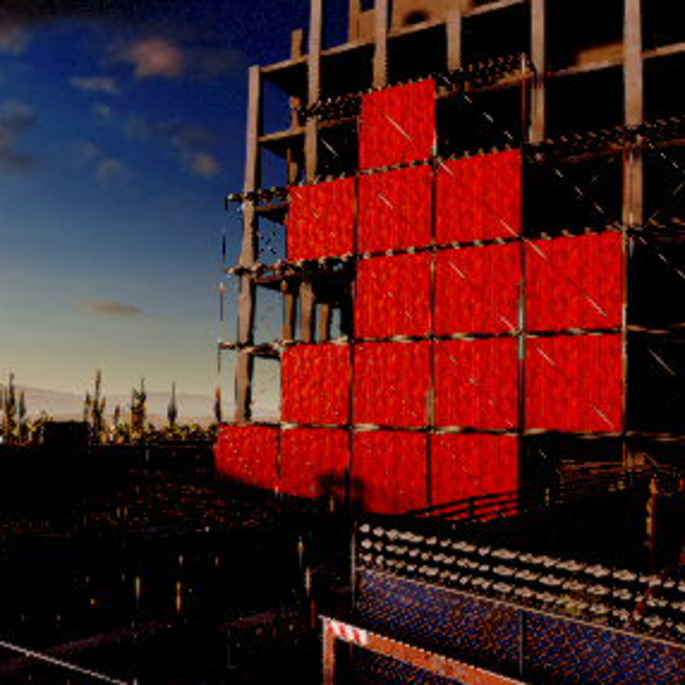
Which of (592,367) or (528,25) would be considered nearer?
(592,367)

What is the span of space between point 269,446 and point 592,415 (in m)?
15.5

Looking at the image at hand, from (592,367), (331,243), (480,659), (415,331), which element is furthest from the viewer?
(331,243)

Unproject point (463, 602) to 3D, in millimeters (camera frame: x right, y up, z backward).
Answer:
(1035, -2199, -6480)

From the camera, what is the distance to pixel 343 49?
40669 millimetres

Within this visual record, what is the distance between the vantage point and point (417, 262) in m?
34.5

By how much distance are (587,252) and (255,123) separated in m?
20.9

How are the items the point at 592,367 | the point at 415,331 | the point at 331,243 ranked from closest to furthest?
1. the point at 592,367
2. the point at 415,331
3. the point at 331,243

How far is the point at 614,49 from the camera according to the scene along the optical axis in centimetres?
3726

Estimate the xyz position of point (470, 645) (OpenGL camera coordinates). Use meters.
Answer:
(1.08, -2.53, -6.38)

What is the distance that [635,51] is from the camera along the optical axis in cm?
3259

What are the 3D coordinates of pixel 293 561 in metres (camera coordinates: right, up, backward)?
(-1.73, -7.90, -27.50)

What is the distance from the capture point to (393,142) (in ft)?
118

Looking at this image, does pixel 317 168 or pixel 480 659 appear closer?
pixel 480 659

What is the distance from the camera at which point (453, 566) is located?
33.0ft

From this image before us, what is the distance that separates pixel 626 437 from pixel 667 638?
27.8 meters

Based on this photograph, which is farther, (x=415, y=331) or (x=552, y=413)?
(x=415, y=331)

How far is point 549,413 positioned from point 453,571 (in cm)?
2176

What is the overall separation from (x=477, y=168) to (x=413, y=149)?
11.2 ft

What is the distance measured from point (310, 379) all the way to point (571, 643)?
3121cm

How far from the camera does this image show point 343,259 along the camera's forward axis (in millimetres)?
36483

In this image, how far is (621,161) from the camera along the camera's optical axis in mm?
33475

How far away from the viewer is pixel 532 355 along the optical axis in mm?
31339
